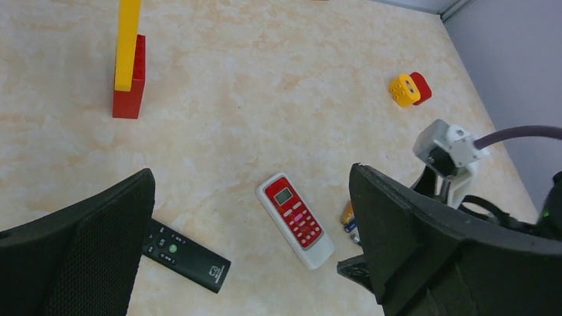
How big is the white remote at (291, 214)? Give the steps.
Physical size ≈ 13.3 cm
Edge pixels: (268, 180), (323, 261)
Size in pixels = √((323 − 268)² + (261 − 180)²) = 98 px
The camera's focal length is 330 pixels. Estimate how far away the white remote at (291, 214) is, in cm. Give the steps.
Distance = focal length × physical size / size in pixels = 330 × 13.3 / 98 = 44.8 cm
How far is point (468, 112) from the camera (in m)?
0.767
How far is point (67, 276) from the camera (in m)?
0.079
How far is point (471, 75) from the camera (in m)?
0.876
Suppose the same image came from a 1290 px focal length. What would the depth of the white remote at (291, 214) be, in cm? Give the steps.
Distance = focal length × physical size / size in pixels = 1290 × 13.3 / 98 = 175.1 cm
